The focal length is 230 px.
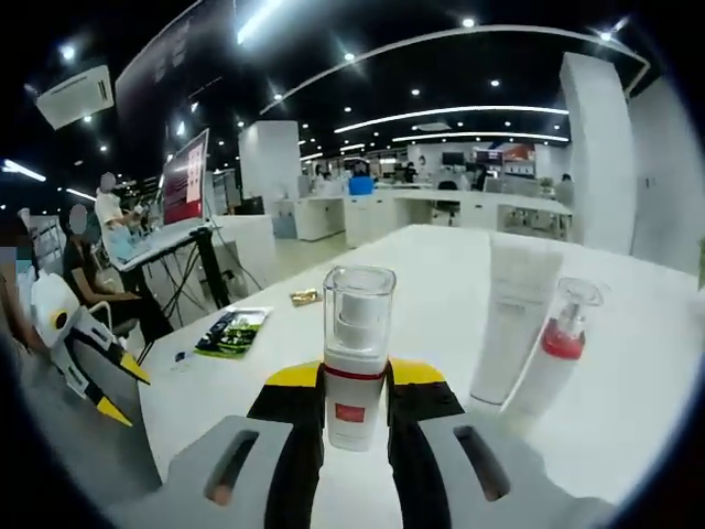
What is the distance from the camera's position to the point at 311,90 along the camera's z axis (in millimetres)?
3341

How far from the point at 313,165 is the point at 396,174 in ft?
6.635

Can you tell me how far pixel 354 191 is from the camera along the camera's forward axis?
306.8 cm

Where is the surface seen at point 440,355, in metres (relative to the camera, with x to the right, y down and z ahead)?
(0.118, 0.132, 0.287)

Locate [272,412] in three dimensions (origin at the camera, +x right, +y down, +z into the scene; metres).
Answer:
(-0.027, 0.050, 0.061)

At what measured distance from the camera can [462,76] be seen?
262.6cm

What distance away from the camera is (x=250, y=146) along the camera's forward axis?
160.20 inches

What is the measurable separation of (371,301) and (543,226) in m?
4.427

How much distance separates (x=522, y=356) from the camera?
0.138 m

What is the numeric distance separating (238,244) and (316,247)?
1668mm

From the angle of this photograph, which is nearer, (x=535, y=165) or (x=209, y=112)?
(x=209, y=112)

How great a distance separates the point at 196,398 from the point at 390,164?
232.40 inches

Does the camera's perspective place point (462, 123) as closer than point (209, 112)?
No

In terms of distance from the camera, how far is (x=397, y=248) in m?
0.754

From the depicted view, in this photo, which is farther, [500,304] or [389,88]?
[389,88]

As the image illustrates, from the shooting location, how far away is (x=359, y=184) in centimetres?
304.7

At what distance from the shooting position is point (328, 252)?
10.227ft

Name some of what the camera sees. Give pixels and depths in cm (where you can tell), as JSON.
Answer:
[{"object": "red-collared pump bottle", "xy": [555, 353]}, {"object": "white tube", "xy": [511, 319], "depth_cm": 14.2}]
